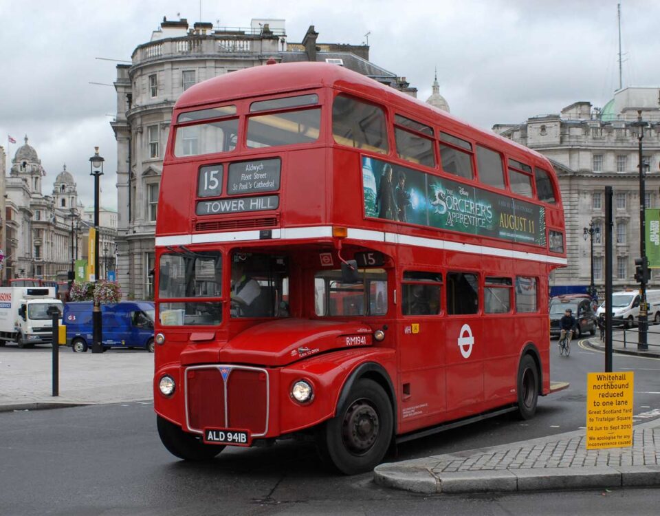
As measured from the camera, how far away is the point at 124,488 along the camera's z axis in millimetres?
8430

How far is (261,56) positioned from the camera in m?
50.7

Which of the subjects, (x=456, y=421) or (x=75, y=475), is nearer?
(x=75, y=475)

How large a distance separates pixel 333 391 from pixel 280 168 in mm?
2397

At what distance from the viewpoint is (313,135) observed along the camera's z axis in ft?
29.4

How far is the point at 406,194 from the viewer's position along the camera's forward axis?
10.1m

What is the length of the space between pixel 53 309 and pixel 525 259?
30184 mm

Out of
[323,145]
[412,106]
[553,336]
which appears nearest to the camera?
[323,145]

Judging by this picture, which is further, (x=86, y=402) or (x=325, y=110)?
(x=86, y=402)

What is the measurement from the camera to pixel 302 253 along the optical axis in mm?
10000

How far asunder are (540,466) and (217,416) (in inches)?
128

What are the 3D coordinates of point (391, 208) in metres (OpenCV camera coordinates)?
(0.70, -0.56, 9.76)

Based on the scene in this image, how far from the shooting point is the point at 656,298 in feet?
170

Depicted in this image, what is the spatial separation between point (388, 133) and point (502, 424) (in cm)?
537

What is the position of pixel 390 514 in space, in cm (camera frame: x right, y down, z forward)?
(51, 218, 725)

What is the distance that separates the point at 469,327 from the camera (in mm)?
11719

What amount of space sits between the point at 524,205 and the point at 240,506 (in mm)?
7660

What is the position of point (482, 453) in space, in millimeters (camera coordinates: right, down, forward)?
(1657, 2112, 9266)

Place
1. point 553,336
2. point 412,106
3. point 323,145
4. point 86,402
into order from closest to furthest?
point 323,145 < point 412,106 < point 86,402 < point 553,336

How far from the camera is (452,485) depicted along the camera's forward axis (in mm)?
7867

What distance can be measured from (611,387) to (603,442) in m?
0.60

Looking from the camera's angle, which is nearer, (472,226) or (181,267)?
(181,267)

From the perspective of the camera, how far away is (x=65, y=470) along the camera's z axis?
9312 mm
